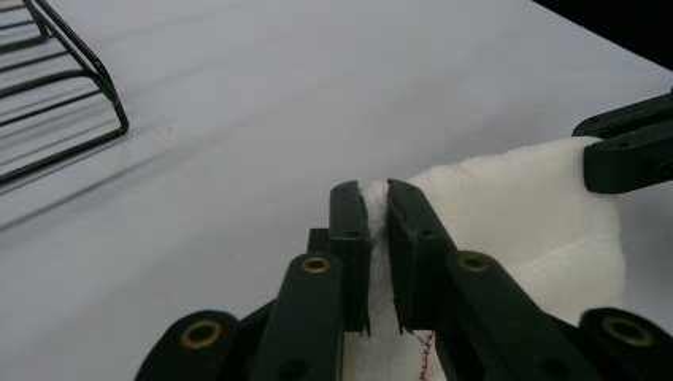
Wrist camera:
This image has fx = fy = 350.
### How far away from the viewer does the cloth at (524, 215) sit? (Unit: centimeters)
Maybe 12.1 cm.

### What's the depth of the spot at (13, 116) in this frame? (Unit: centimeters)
Around 19.3 cm.

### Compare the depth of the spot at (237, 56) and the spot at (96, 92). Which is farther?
Looks like the spot at (237, 56).

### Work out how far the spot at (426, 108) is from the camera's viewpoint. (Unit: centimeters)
25.5 cm or so.

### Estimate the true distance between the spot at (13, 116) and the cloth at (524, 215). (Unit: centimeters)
Somewhere around 26.3 cm.

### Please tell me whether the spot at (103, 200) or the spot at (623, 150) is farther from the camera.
The spot at (103, 200) is further.

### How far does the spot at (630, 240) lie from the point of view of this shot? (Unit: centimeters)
Its depth is about 21.1 cm.

